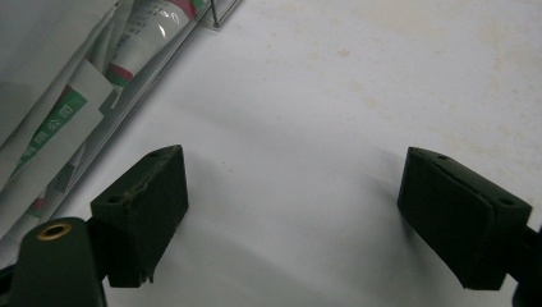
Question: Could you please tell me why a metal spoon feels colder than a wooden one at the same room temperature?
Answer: Metal conducts heat away from your hand faster than wood does.

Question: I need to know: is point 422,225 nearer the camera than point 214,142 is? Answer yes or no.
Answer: yes

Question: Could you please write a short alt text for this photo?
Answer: Two dark gripper fingers over a pale surface, with white packages bearing green and red markings at the upper left.

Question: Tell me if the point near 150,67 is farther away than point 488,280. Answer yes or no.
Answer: yes

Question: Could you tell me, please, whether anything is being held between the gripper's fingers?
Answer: No, nothing is held there.

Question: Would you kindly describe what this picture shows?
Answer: It shows a robot gripper's open black fingers above a mostly bare, slightly stained white surface, with several white packages with green and red printing gathered in the upper left corner.

